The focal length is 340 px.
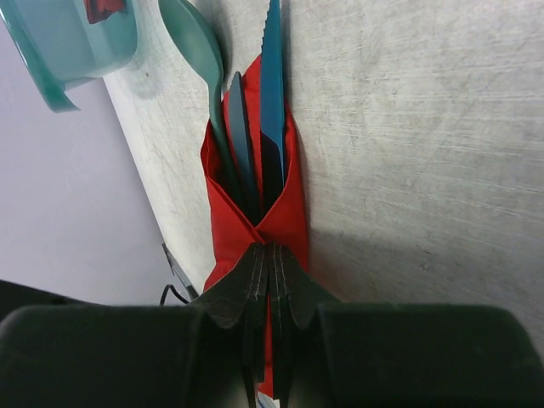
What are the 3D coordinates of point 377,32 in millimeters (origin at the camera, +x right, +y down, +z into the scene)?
(26, -41, 81)

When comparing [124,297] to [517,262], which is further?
[124,297]

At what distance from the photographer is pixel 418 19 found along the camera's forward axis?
71mm

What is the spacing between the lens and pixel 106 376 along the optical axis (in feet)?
0.096

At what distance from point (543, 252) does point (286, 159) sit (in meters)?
0.088

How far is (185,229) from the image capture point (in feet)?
1.452

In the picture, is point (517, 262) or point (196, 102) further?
point (196, 102)

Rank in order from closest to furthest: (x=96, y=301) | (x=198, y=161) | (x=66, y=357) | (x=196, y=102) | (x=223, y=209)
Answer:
(x=66, y=357), (x=223, y=209), (x=196, y=102), (x=198, y=161), (x=96, y=301)

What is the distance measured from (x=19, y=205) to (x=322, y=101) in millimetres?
718

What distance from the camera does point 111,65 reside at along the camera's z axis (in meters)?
0.291

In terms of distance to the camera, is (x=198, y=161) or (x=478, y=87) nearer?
(x=478, y=87)

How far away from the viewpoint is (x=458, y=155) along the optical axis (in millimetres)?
75

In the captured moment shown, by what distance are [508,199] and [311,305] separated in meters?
0.047

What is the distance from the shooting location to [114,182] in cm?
70.6

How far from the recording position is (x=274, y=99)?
0.124m

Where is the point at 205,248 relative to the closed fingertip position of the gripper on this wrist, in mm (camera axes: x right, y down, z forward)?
(-69, 32, 224)

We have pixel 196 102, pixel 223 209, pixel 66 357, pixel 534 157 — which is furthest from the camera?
pixel 196 102

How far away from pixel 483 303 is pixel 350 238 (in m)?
0.048

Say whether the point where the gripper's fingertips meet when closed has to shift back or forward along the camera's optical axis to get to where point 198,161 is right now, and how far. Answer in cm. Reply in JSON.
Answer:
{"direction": "forward", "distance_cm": 11.4}

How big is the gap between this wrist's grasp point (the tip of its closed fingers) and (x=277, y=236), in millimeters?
8

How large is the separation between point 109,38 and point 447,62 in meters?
0.271

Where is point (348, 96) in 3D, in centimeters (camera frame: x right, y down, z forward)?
(2.3, -3.1, 9.7)

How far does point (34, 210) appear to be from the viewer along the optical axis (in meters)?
0.644

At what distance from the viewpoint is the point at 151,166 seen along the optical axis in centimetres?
50.0

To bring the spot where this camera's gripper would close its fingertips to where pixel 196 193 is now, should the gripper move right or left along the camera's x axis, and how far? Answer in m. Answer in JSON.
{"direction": "left", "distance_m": 0.065}

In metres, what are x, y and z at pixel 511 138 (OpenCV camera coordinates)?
(0.047, -0.013, 0.064)

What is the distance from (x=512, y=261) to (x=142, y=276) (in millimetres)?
823
